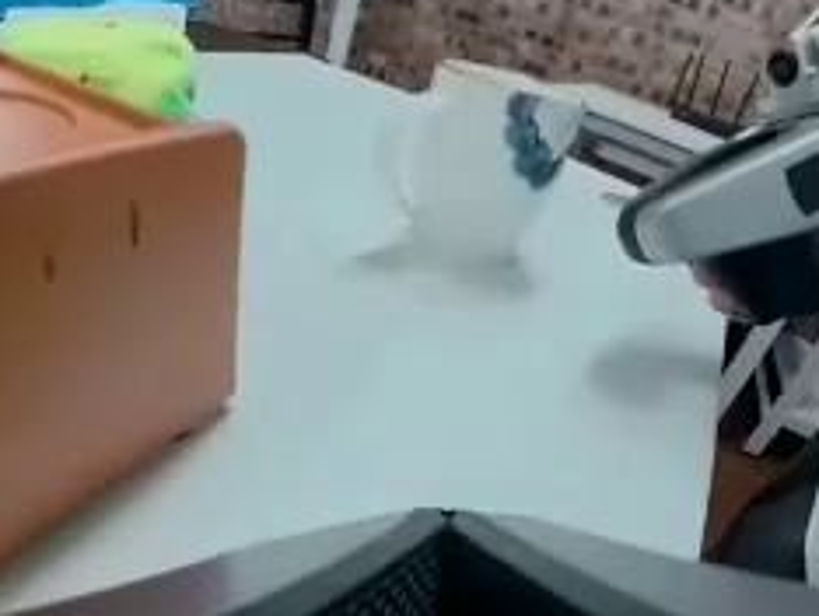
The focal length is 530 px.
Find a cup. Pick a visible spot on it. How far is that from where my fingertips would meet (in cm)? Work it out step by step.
Where the fingertips would meet: at (475, 494), depth ≈ 11.0 cm
Cup: at (477, 159), depth ≈ 24.0 cm
Forward = object depth - fingertip depth = 24.0 - 11.0 = 13.0 cm
Right of the fingertips ≈ 1.0 cm
Down from the fingertips ≈ -9.6 cm
Total distance = √(forward² + right² + down²) = √(13.0² + 1.0² + (-9.6)²) = 16.2 cm
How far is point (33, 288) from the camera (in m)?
0.077
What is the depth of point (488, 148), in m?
0.237
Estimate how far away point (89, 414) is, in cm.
9.8
